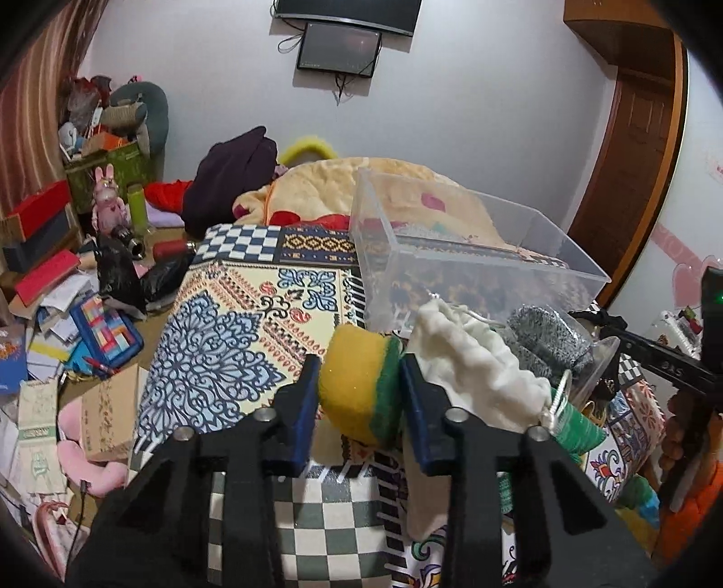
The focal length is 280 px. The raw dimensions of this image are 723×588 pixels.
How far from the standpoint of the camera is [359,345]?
112 mm

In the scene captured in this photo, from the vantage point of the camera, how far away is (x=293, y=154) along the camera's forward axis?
139.5 cm

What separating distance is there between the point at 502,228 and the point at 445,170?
1.468m

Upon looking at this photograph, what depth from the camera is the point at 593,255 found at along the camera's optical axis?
1629mm

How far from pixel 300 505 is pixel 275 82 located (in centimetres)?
165.2

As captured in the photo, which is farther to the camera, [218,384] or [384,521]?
[218,384]

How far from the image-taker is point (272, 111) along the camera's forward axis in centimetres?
123.1

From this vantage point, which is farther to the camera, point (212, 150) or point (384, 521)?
point (212, 150)

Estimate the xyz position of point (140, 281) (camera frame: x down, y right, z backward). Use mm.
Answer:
(-24, -495, -474)

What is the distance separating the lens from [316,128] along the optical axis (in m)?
1.336

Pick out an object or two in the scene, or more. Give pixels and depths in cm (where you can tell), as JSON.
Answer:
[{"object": "green cloth", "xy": [578, 429]}, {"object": "white drawstring bag", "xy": [475, 370], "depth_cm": 10.8}, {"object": "wooden door", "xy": [633, 149]}]

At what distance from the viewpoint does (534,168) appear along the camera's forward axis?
160.9 centimetres

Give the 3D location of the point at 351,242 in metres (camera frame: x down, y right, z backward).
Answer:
(-0.054, -0.011, -0.298)

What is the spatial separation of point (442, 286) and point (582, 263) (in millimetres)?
214

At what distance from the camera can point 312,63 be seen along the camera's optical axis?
103.5cm

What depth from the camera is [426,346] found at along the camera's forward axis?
12.8 cm

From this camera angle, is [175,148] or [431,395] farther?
[175,148]

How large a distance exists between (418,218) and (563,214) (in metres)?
2.381
